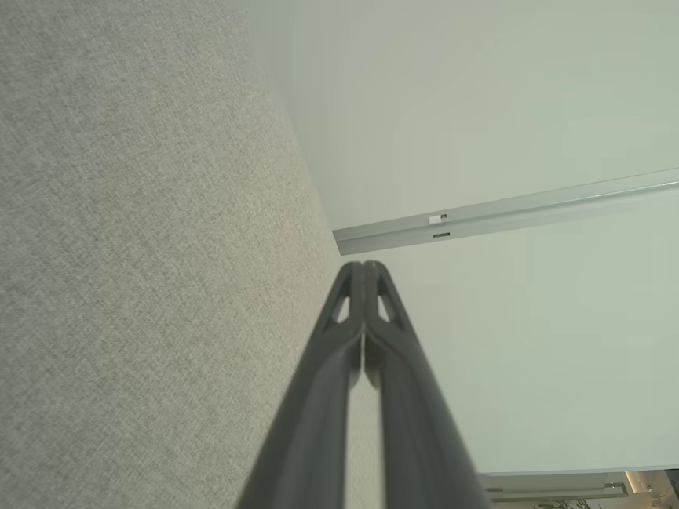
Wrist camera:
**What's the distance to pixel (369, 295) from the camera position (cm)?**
About 8.5 cm.

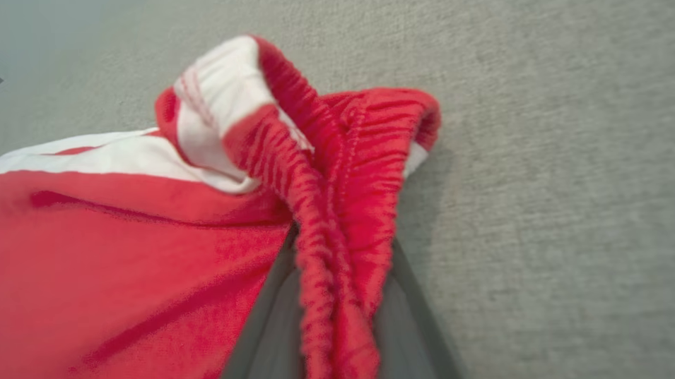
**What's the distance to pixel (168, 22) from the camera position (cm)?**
About 23.5 cm.

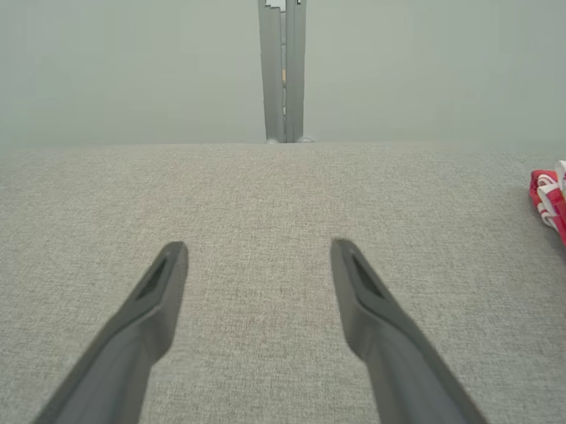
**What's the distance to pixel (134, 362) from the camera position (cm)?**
About 6.8 cm.

